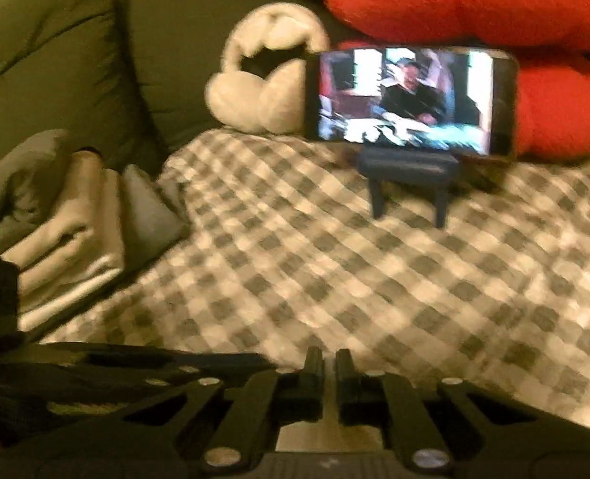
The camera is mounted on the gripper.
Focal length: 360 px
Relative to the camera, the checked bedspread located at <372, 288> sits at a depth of 0.23 m.
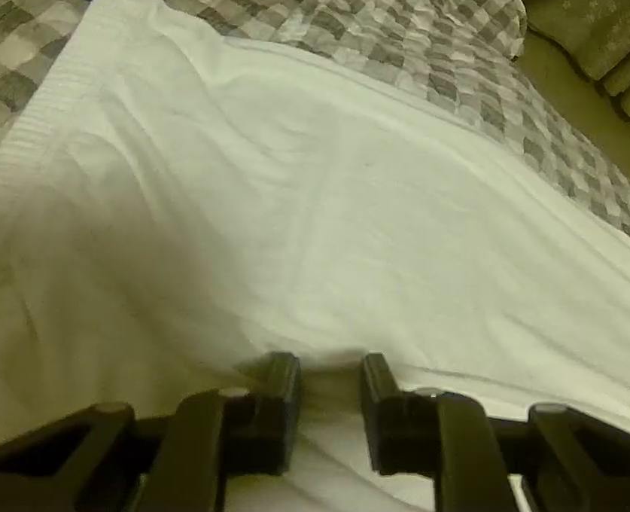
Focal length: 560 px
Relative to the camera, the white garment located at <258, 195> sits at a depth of 0.19 m.
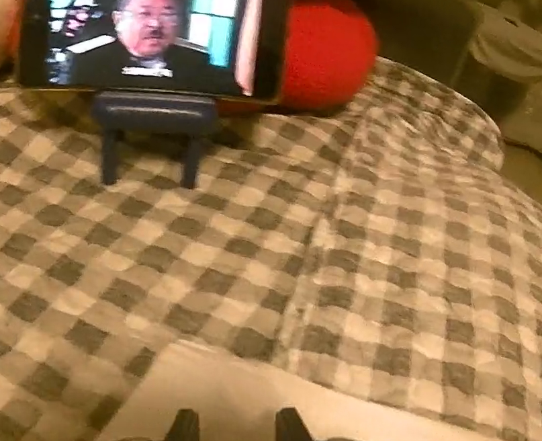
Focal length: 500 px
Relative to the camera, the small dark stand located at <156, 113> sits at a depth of 0.28 m.
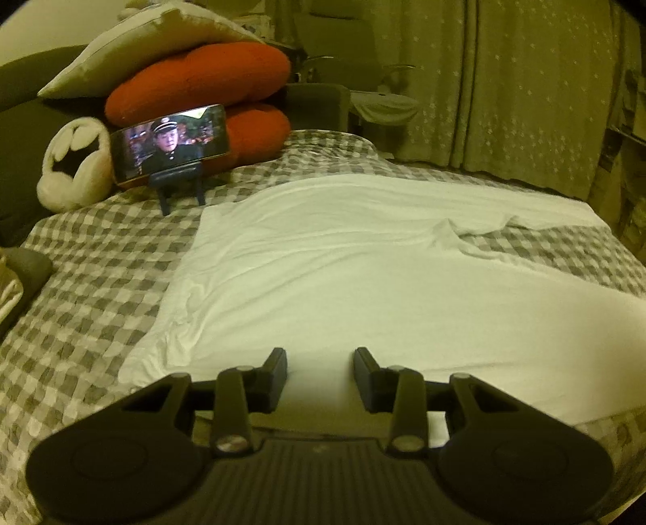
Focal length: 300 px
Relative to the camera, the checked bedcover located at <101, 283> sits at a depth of 0.25 m.
